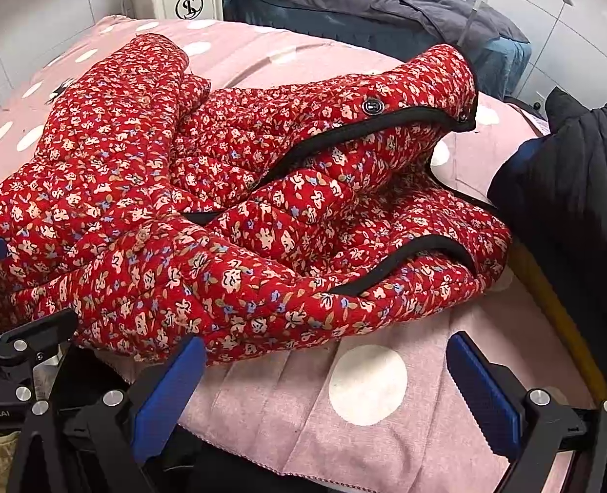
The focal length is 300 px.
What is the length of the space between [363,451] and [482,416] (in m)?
0.159

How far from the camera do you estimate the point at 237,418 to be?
20.2 cm

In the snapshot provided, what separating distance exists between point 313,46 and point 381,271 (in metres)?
0.518

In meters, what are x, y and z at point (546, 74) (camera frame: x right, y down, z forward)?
(1.111, -0.826, 0.875)

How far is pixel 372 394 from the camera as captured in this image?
0.713ft

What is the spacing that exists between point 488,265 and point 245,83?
16.48 inches

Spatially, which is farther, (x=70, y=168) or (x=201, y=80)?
(x=201, y=80)

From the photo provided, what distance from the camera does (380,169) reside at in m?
0.223

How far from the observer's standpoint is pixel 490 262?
247mm

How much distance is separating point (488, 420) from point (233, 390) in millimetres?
191

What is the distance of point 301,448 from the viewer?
0.629 ft

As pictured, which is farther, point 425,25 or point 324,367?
point 425,25

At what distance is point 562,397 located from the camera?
0.202m

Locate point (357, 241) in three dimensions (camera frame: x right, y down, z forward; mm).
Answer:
(44, -4, 245)

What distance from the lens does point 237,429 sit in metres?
0.198

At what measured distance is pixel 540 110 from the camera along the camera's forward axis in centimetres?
101.4

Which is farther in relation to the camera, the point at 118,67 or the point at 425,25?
the point at 425,25

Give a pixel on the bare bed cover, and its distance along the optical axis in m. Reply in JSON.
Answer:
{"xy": [374, 420], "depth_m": 0.206}
